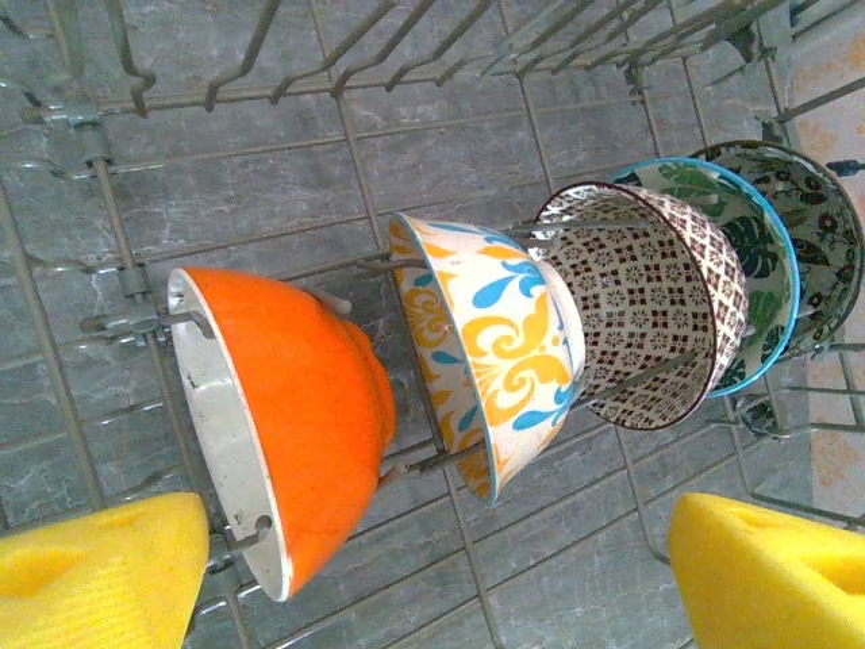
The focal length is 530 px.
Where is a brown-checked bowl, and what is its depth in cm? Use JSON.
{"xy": [656, 296], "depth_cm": 27.7}
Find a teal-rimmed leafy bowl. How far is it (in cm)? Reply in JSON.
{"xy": [754, 264], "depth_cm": 23.8}
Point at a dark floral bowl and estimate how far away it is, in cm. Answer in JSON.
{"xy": [817, 223], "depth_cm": 25.2}
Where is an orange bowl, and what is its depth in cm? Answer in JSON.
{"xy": [304, 406], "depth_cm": 14.8}
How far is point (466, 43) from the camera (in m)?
0.33
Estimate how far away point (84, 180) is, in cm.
24.2
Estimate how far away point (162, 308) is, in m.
0.25
